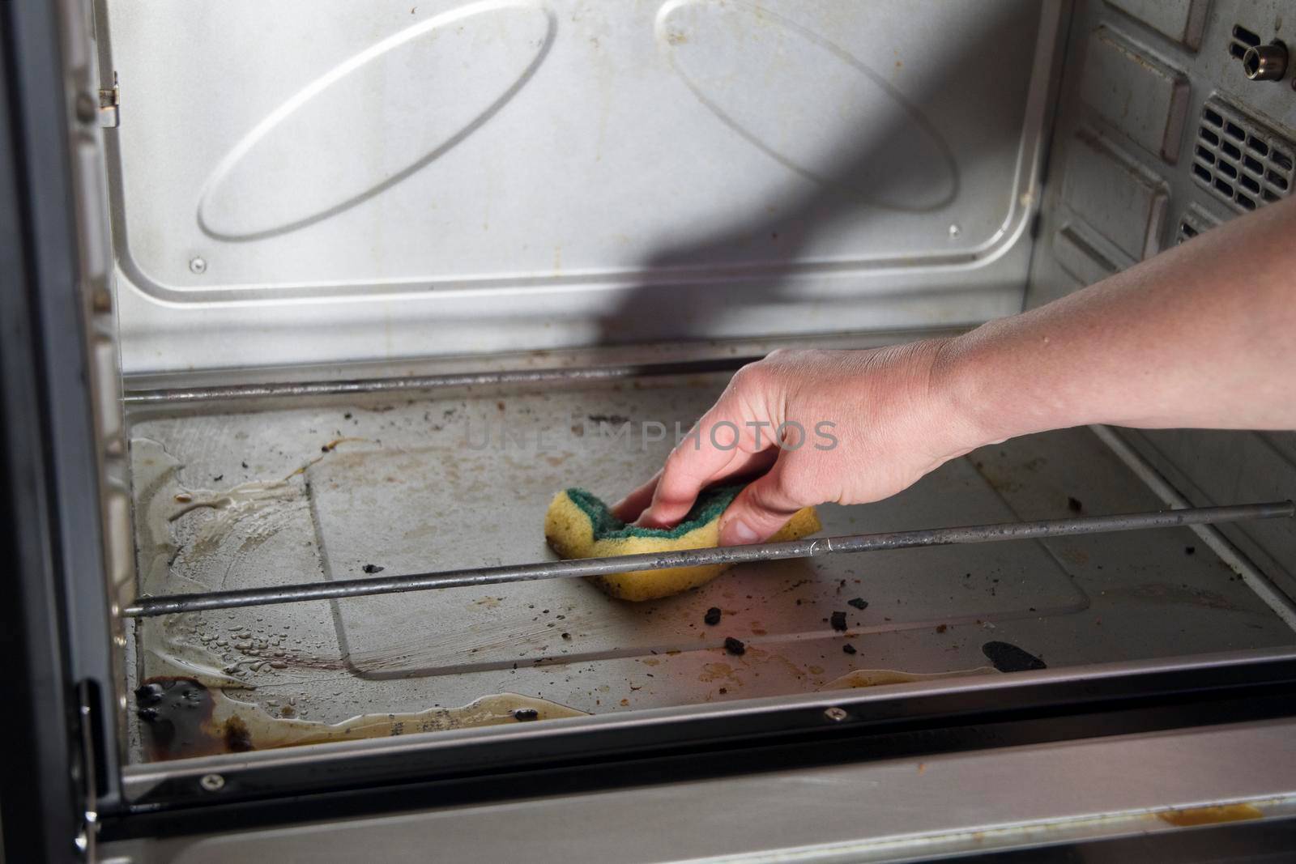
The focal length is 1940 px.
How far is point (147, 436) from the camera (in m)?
0.963
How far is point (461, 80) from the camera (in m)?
0.938
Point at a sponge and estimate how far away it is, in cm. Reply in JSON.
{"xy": [620, 538], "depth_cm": 84.2}
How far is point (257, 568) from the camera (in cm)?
86.9
